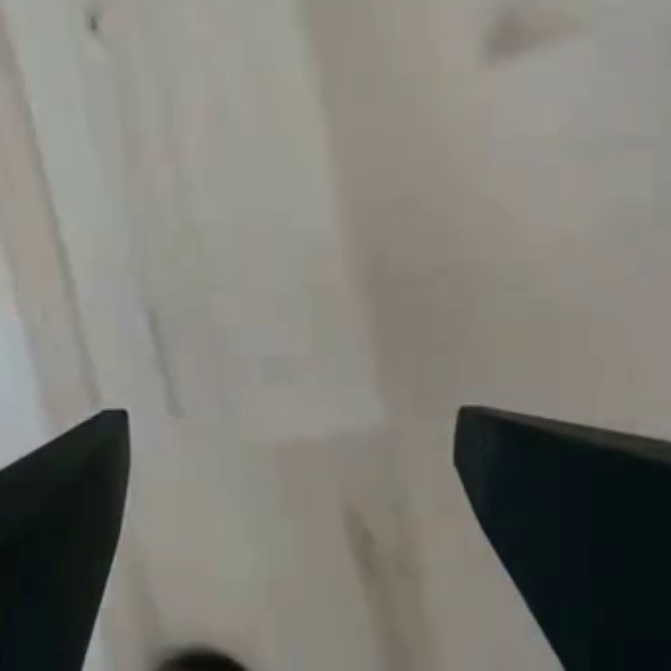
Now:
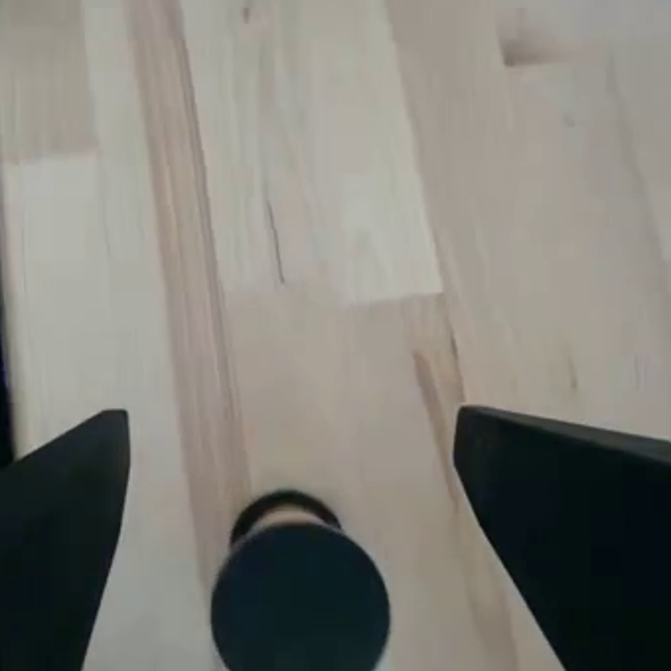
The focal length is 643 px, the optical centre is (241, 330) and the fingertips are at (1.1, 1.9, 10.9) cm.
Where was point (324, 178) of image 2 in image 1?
[217, 269]
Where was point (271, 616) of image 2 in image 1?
out of view
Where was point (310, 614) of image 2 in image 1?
out of view
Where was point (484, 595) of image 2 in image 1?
out of view
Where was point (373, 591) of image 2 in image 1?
out of view
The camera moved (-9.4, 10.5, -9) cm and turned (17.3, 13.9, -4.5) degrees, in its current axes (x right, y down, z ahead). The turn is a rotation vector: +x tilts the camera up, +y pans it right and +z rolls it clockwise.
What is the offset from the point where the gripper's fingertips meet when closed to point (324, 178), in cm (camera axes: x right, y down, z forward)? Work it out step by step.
In image 1: (217, 269)
Lens distortion: small
With the camera's turn undone = (217, 269) rotated by (-17.3, -13.9, 4.5) degrees = (51, 459)
Shift in y = 459 - 178 = 281 px
Pixels from centre = 459 - 330 = 129 px
Depth = (focal length · move down - pixels from centre · move ahead) / shift = (643 · 10.5 - 129 · (-9)) / 281 = (6751.5 - (-1161)) / 281 = 7912.5 / 281 = 28.2 cm
Right of the camera = (x - centre x) · depth / focal length = (324 - 241) · 28.2 / 643 = 3.6 cm
Down from the camera = (y - centre y) · depth / focal length = (178 - 330) · 28.2 / 643 = -6.7 cm
Offset = (right, down, depth) - fingertips = (3.6, -6.7, 28.2) - (1.1, 1.9, 10.9) = (2.5, -8.6, 17.3) cm
If I closed now, would that point be between the fingertips? no
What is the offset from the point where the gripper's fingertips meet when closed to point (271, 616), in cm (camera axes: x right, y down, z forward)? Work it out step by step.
In image 1: out of view, so can't triangulate
Depth by eye ≈ 16.1 cm
Right of the camera = (x - centre x) · depth / focal length = (271 - 241) · 16.1 / 643 = 0.8 cm
Down from the camera = (y - centre y) · depth / focal length = (616 - 330) · 16.1 / 643 = 7.2 cm
Offset = (right, down, depth) - fingertips = (0.8, 7.2, 16.1) - (1.1, 1.9, 10.9) = (-0.3, 5.3, 5.2) cm
If I closed now, would that point be between the fingertips? no
